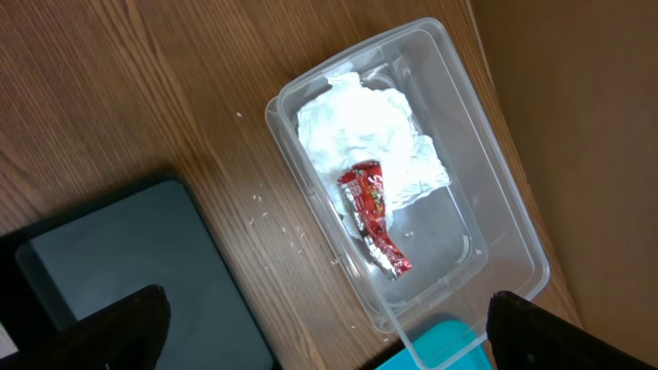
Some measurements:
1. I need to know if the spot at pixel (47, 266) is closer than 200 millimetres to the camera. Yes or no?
no
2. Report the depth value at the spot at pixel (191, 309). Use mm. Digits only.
360
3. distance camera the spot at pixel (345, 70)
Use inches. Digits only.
14.4
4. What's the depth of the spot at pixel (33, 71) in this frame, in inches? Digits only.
12.5
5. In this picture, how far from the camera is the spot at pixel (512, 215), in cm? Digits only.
36.5
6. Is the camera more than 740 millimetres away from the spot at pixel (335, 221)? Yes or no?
no
